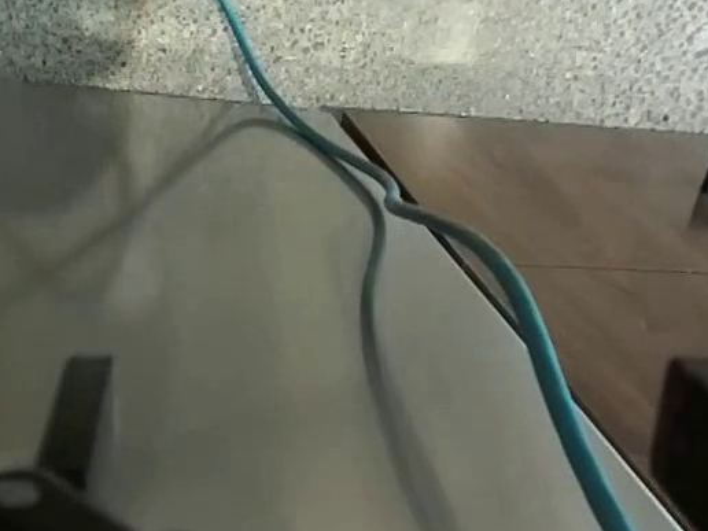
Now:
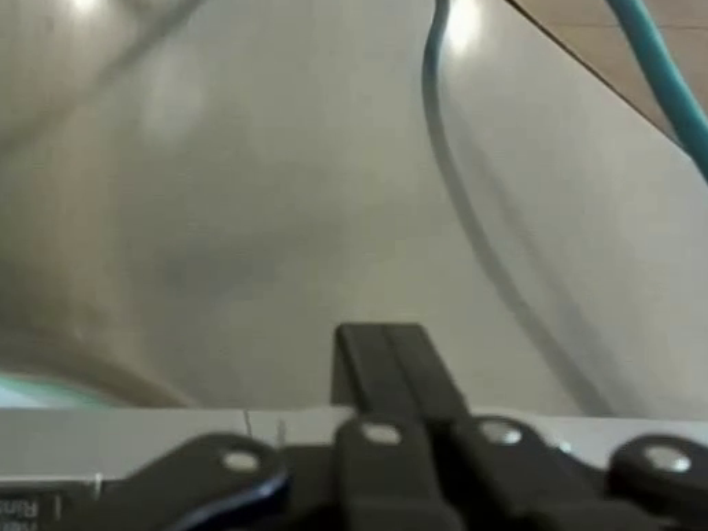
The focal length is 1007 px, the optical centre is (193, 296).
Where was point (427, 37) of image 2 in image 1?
[365, 280]
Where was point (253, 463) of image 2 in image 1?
on the gripper
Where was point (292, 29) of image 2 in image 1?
[245, 271]
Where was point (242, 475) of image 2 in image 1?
on the gripper
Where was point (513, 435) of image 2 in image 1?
on the gripper
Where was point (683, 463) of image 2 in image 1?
on the gripper
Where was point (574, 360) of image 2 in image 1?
out of view
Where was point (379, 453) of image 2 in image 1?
on the gripper
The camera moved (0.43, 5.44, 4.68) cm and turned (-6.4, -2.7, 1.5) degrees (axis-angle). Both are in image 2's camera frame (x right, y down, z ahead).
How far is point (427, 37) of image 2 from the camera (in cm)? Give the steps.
Match in image 1: (365, 280)
Lens distortion: small
Without the rotation = (365, 280) rotated by (6.4, 2.7, -1.5) degrees = (414, 161)
Parallax in y = 161 - 37 = 124 px
Pixels from centre = 161 - 296 = -135 px
Depth = (focal length * move down - pixels from centre * move ahead) / parallax = (1007 * 5.44 - (-135) * 4.68) / 124 = (5478.08 - (-631.8)) / 124 = 6109.88 / 124 = 49.3 cm
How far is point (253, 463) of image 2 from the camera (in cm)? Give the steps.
Match in image 1: it moves with the camera, so can't triangulate
Depth by eye ≈ 12.2 cm
